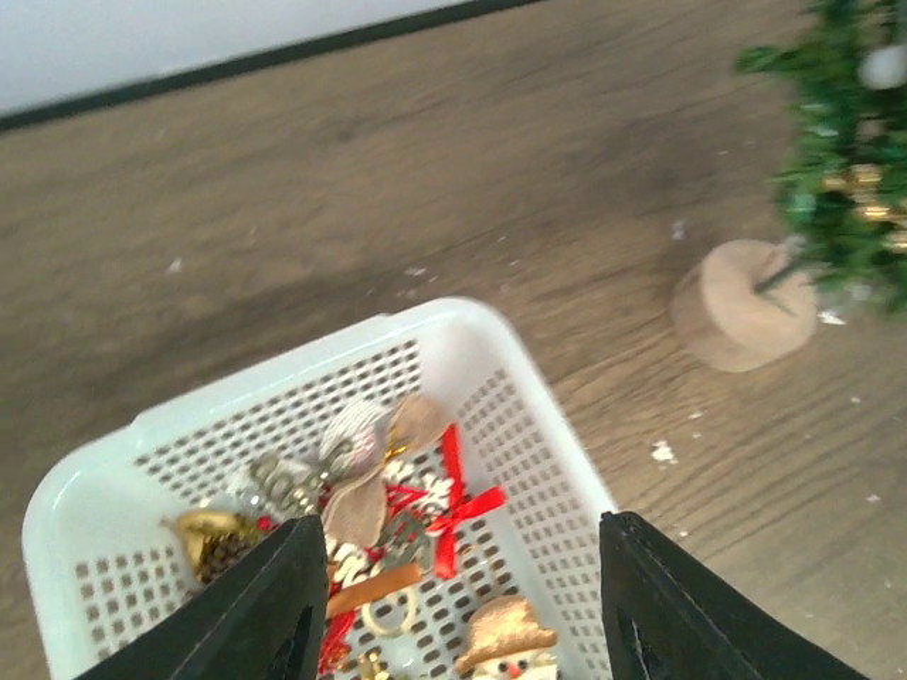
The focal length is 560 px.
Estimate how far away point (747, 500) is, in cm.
41.2
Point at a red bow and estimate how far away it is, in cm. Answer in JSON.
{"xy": [464, 509], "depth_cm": 37.3}
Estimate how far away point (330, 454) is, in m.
0.358
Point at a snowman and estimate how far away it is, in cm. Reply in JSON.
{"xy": [512, 645], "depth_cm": 34.0}
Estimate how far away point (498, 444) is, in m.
0.356
